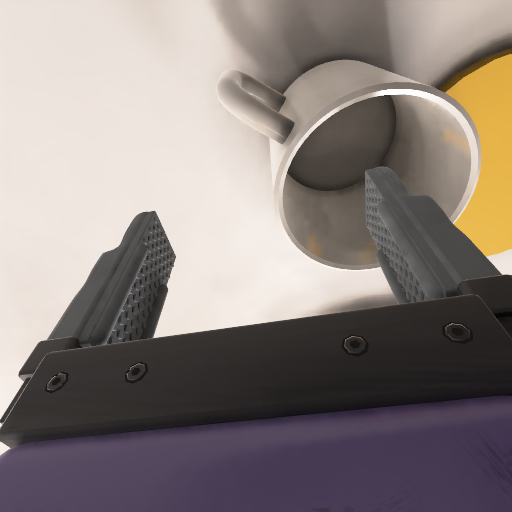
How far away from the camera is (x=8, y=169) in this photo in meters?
0.231

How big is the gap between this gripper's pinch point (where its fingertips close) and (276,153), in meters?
0.031

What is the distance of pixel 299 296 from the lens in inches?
12.18

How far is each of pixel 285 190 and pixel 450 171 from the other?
0.277 ft

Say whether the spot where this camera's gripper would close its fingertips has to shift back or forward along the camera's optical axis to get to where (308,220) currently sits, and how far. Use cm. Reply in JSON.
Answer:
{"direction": "forward", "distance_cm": 4.2}

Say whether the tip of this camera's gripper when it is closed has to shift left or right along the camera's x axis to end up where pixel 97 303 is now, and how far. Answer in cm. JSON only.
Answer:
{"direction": "left", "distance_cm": 5.3}

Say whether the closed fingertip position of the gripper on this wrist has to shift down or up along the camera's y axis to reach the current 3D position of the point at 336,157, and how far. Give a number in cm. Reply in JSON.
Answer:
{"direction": "up", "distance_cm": 4.9}

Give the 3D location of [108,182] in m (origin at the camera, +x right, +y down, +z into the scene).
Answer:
(-0.107, -0.054, 0.238)

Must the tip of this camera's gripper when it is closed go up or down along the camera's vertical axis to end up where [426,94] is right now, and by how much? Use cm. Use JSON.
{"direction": "up", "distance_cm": 4.2}

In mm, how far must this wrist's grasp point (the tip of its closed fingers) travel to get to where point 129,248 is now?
60

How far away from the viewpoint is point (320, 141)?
215 millimetres

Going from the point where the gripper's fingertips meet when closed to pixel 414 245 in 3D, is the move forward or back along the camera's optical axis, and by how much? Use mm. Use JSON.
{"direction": "back", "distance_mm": 59}

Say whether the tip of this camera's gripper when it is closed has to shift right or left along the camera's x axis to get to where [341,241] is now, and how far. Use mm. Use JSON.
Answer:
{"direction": "right", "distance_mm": 46}

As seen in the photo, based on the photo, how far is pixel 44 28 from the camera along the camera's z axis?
18.2cm

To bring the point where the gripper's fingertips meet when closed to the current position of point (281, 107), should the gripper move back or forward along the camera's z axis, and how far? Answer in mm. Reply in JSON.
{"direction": "forward", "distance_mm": 32}

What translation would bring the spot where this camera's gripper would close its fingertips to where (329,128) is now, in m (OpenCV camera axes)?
(0.045, -0.064, 0.058)

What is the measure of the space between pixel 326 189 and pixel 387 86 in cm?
11.8

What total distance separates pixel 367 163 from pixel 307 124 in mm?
113

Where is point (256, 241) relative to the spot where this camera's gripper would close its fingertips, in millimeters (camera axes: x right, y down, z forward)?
(-2, 6, 118)

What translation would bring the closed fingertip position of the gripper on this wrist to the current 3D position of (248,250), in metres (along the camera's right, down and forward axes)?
(-0.009, 0.013, 0.124)
